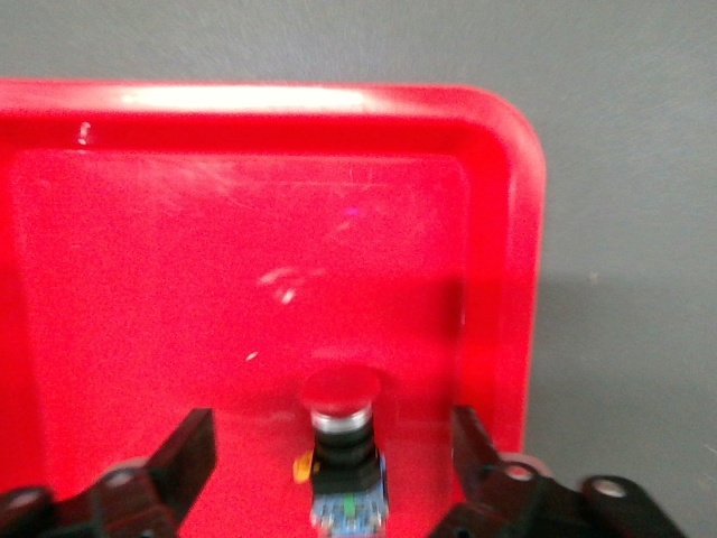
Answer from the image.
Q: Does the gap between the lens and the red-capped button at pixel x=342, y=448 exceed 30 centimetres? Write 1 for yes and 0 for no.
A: 0
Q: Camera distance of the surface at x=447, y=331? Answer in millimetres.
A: It's about 216 millimetres away.
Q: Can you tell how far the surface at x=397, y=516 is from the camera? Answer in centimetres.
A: Looks like 23.6 centimetres.
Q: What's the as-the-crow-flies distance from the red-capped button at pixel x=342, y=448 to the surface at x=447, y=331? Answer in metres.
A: Approximately 0.075 metres.
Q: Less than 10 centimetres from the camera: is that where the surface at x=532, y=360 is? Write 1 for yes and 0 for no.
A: 0
